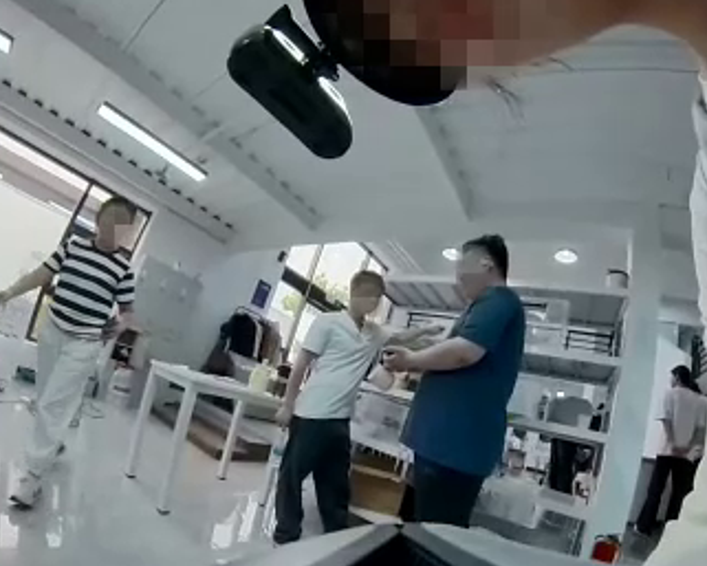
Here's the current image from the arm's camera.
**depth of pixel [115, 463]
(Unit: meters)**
About 1.795 meters.

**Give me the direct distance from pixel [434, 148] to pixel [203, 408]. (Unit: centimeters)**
About 397.0 centimeters.

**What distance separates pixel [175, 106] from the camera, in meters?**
About 2.746 meters.

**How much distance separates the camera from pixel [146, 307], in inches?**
About 155.8 inches.

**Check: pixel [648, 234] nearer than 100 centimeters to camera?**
No.

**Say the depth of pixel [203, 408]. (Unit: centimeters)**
About 399.6 centimeters.

